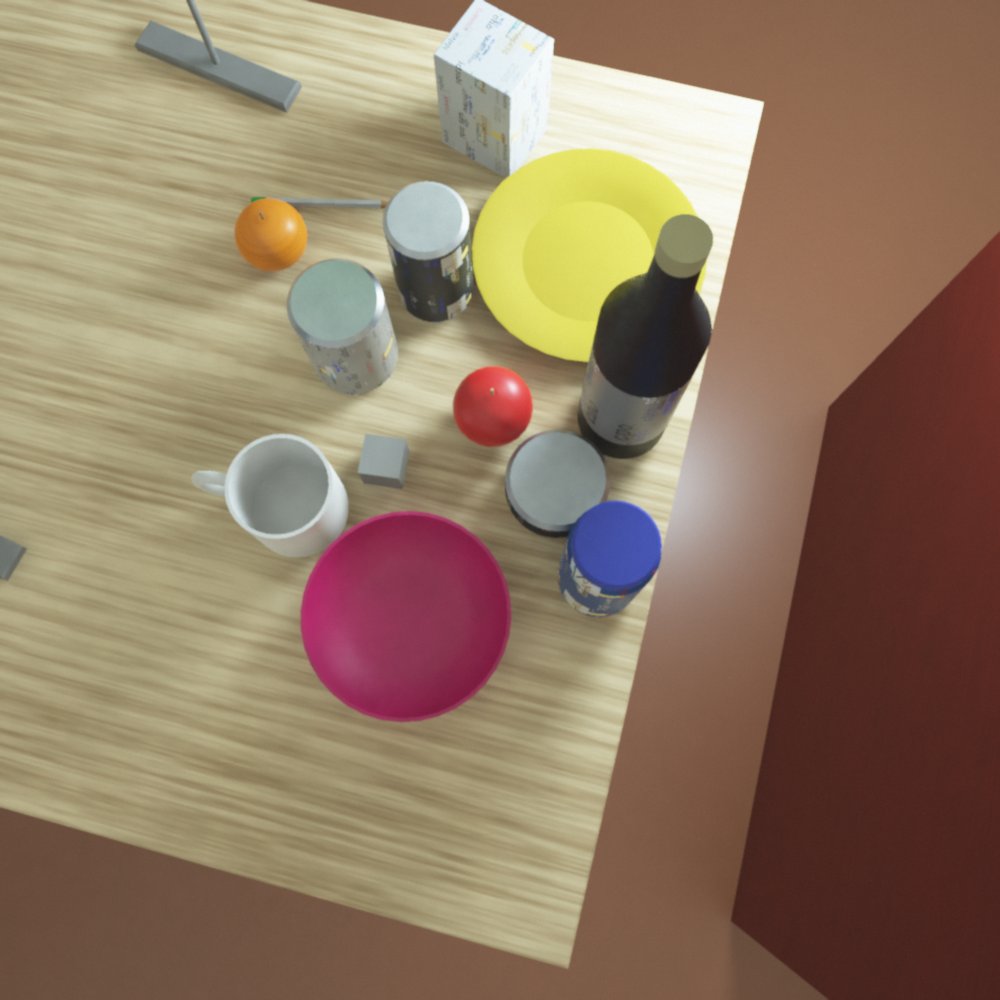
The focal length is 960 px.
In the real scene, the bowl at 405,616 and the mug at 282,494 are separated by 5.8 in, point to point.
In the real scene, the can at 343,325 and the spot at 53,900 are separated by 42.4 in, point to point.
In the real scene, the spot at 603,358 and the spot at 983,746 are separated by 17.5 in, point to point.
